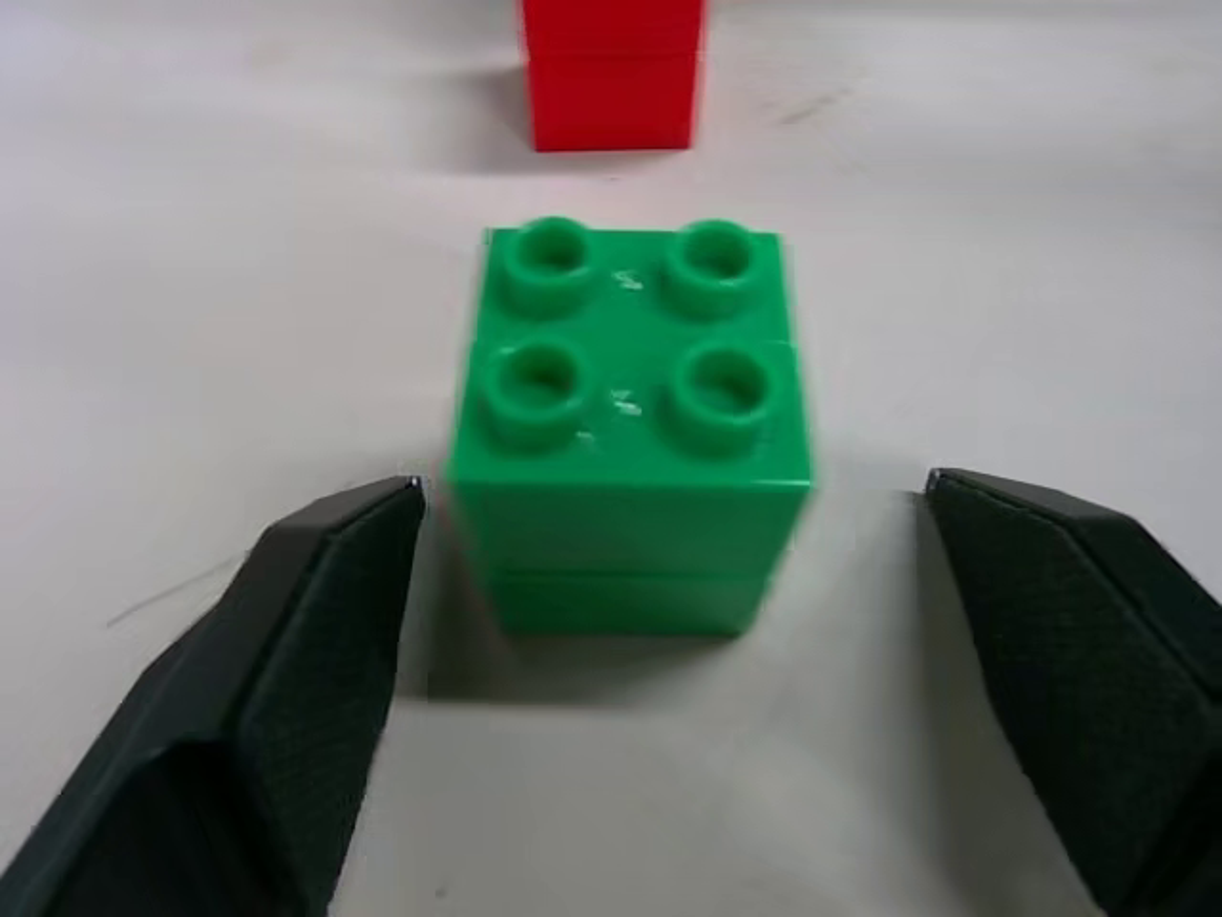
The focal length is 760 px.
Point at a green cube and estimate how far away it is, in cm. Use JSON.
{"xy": [629, 421], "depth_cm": 6.7}
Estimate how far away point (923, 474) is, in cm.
9.9
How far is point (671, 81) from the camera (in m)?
0.12
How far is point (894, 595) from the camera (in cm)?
9.0
